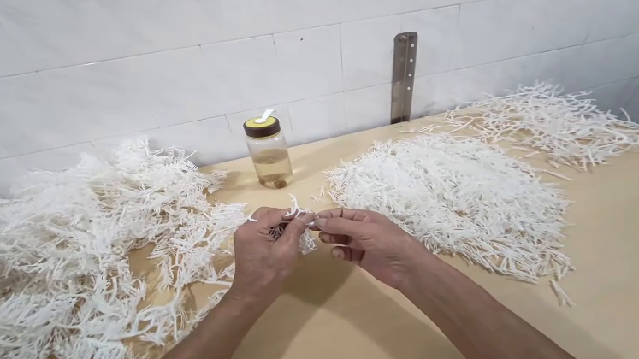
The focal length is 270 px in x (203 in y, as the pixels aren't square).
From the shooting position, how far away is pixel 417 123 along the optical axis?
751mm

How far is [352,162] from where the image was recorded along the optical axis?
596mm

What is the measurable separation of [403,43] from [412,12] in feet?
0.27

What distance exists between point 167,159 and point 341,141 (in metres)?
0.42

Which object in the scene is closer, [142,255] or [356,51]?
[142,255]

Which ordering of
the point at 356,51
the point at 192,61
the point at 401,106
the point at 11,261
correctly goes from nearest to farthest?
the point at 11,261
the point at 192,61
the point at 356,51
the point at 401,106

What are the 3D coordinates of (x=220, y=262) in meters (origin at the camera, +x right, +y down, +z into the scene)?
(-0.146, 0.159, 0.417)

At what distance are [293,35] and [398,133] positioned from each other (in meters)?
0.40

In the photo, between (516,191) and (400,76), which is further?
(400,76)

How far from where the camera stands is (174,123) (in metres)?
0.54

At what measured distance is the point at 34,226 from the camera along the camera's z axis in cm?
32.4

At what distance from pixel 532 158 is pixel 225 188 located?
2.003ft

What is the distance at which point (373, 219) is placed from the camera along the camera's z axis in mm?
366

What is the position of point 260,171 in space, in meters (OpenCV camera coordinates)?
(-0.117, -0.020, 0.536)

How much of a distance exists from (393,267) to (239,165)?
427 millimetres

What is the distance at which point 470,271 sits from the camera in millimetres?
425

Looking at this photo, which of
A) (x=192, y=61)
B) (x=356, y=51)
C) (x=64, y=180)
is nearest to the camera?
(x=64, y=180)

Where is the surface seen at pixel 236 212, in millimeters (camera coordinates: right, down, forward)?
(-120, 63, 396)

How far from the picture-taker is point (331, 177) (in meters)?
0.57

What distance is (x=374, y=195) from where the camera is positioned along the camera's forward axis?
1.576ft

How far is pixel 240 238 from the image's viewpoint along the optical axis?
0.32 m

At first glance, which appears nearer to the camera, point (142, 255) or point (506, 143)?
point (142, 255)

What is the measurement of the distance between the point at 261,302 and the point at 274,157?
0.987 ft
